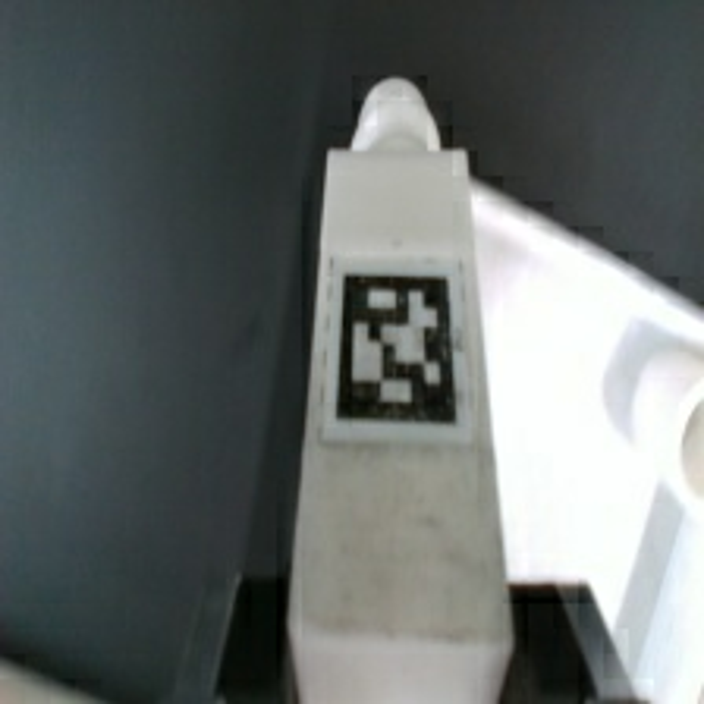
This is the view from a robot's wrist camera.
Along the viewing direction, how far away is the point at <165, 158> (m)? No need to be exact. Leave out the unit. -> 0.19
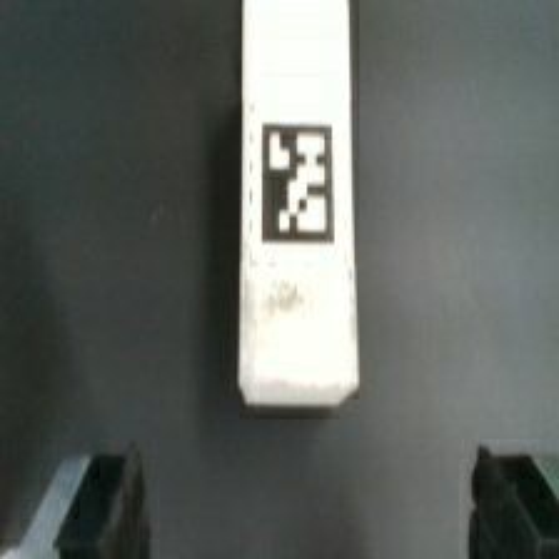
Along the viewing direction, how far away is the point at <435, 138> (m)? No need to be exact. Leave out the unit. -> 0.15
